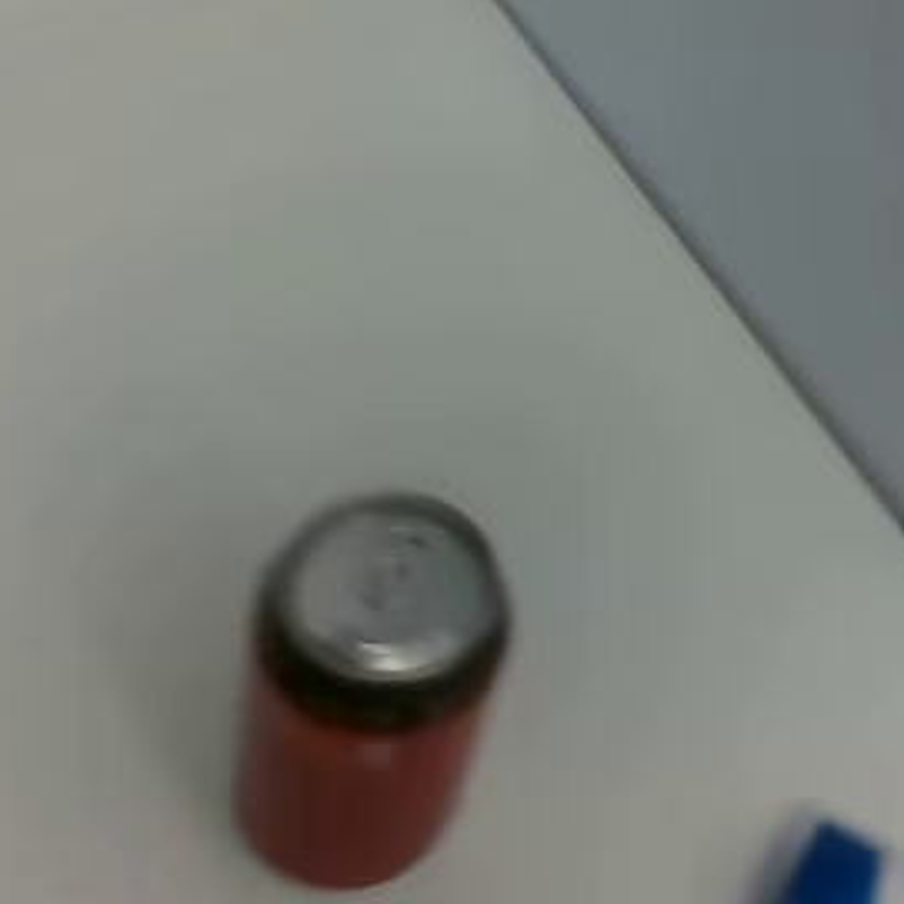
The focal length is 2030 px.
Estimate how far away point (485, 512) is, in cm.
64.4
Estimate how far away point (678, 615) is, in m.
0.642
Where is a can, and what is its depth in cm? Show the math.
Pixel: (378, 625)
Opposite edges: (250, 652), (479, 726)
Size in pixels = √((479 - 250)² + (726 - 652)²) = 241 px
Physical size ≈ 6.1 cm
Distance = focal length × physical size / size in pixels = 2030 × 6.1 / 241 = 51.4 cm
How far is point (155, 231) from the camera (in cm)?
68.6
